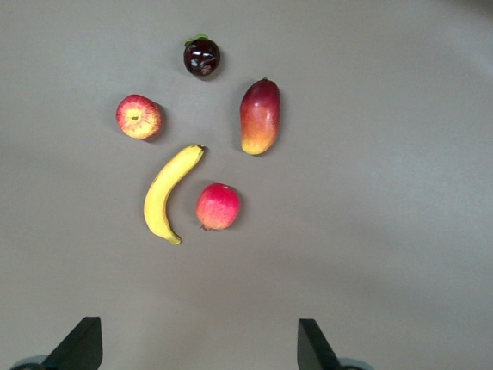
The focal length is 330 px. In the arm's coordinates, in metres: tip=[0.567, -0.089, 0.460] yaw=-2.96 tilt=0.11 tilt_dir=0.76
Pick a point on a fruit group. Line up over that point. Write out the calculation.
Fruit group: pixel (261, 105)
Going straight down, the gripper lands at: (235, 211)
Gap right in the picture: about 0.043 m
Gap up in the picture: about 0.172 m
Picture right, in the arm's axes = (cos(yaw), sin(yaw)) = (cos(-2.96), sin(-2.96)) = (-0.984, -0.181)
Picture up, in the arm's axes = (-sin(yaw), cos(yaw)) = (0.181, -0.984)
Move = gap right * picture right + gap up * picture up = 0.043 * (-0.984, -0.181) + 0.172 * (0.181, -0.984) = (-0.011, -0.177) m
Goal = tip + move = (0.567, -0.089) + (-0.011, -0.177) = (0.556, -0.266) m
Length of the move = sqrt((-0.011)^2 + (-0.177)^2) = 0.177 m
Lined up already (within 0.02 m)? 0.177 >= 0.02, so no
